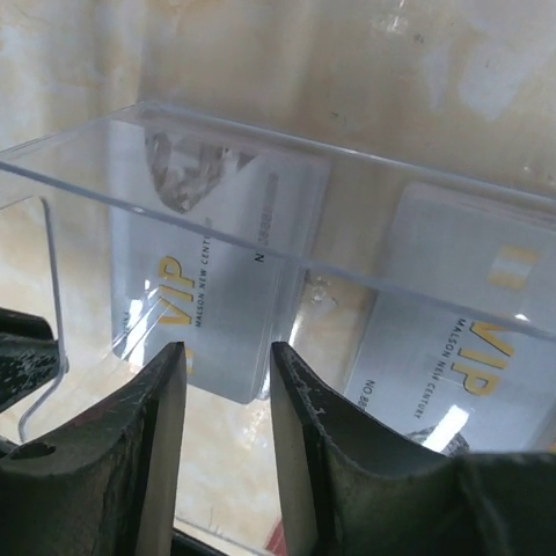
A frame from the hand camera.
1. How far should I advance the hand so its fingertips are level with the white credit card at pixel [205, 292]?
0.017 m.
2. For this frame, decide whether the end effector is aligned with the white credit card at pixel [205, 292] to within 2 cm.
Yes.
